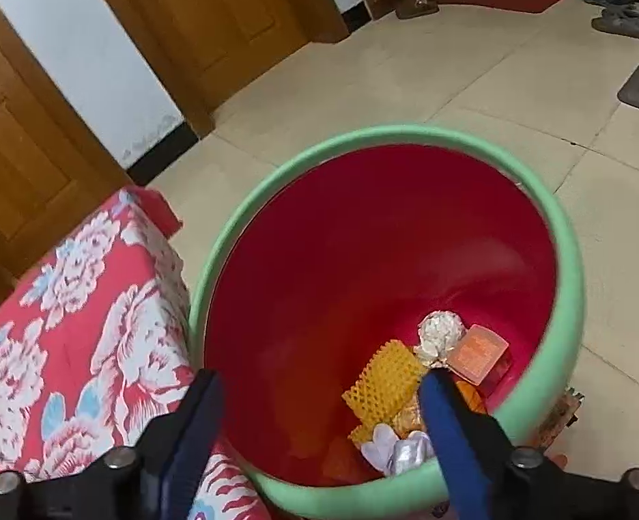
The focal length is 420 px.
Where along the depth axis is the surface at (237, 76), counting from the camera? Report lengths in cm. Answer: 203
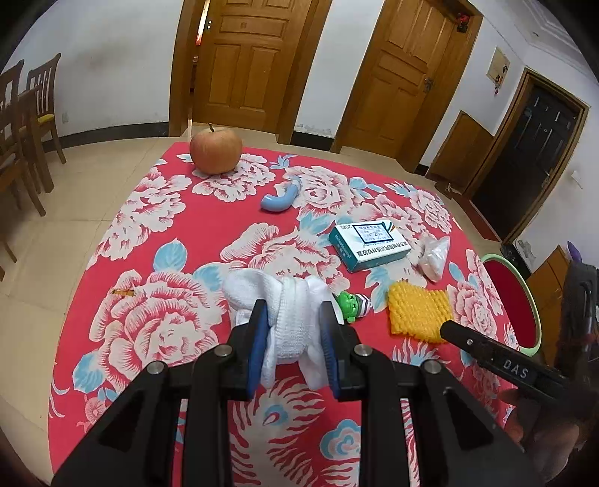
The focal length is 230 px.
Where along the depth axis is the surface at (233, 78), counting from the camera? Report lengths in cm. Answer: 145
